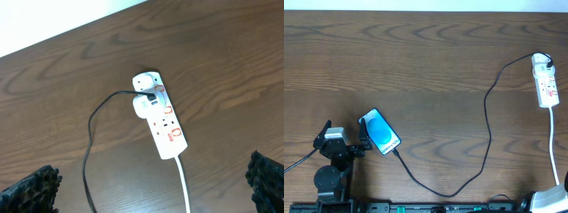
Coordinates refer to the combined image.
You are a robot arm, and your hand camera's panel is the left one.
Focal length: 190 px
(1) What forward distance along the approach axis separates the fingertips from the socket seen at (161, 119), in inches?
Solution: About 12.4 inches
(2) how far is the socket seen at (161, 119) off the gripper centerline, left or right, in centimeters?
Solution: Right by 3.6 centimeters
